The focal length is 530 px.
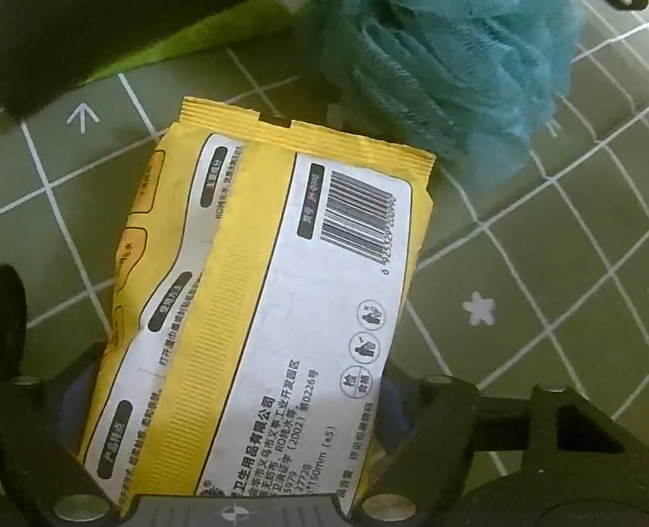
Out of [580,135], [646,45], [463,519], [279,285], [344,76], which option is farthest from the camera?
[646,45]

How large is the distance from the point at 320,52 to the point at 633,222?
0.164m

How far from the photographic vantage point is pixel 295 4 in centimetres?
21.7

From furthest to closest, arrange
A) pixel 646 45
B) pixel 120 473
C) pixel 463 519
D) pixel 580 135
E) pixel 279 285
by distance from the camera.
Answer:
pixel 646 45
pixel 580 135
pixel 279 285
pixel 120 473
pixel 463 519

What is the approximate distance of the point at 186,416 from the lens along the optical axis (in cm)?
10.3

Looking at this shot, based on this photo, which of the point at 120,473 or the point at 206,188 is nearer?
the point at 120,473

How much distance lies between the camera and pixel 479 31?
0.445 feet

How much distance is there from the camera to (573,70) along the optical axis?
244 mm

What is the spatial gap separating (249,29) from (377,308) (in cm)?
14.3

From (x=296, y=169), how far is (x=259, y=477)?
0.075 meters

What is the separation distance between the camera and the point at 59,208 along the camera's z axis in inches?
6.75

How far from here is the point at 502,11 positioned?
13.1 cm

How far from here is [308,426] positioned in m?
0.107

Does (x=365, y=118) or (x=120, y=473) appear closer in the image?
(x=120, y=473)

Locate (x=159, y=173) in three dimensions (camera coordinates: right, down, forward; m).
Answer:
(-0.044, -0.024, 0.133)

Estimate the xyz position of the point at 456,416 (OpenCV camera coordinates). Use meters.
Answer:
(0.024, 0.027, 0.087)

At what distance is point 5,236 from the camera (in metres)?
0.164

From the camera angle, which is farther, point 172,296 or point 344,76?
point 344,76

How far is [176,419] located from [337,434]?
0.034 m

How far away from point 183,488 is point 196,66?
0.554 feet

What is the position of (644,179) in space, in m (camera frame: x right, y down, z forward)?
(0.165, -0.039, 0.226)

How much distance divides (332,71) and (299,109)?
0.039 metres

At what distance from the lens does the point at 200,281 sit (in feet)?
0.371
